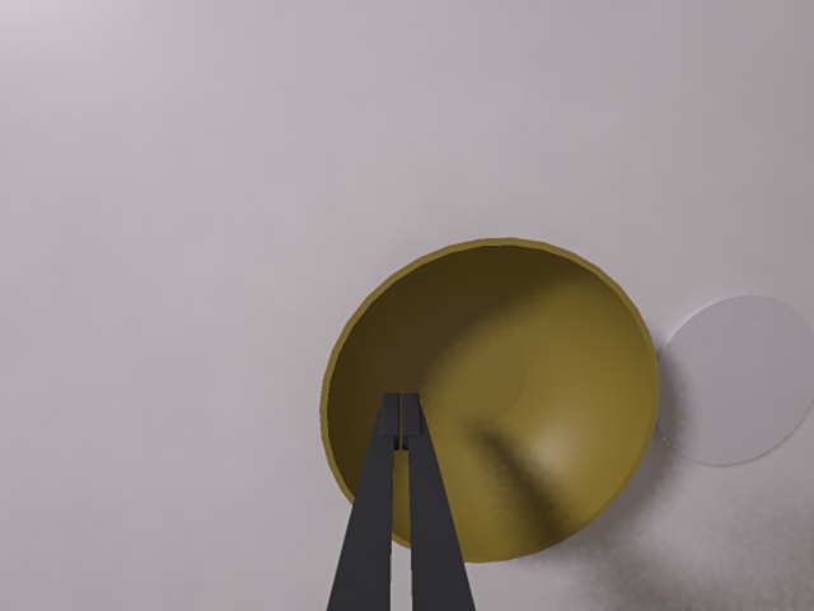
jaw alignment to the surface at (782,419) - right 22.2 centimeters, down 5.0 centimeters
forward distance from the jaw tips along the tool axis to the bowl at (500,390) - 4.9 centimeters
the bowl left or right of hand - right
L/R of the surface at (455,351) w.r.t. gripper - right
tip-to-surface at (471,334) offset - right 3.7 centimeters, up 0.8 centimeters, forward 5.2 centimeters
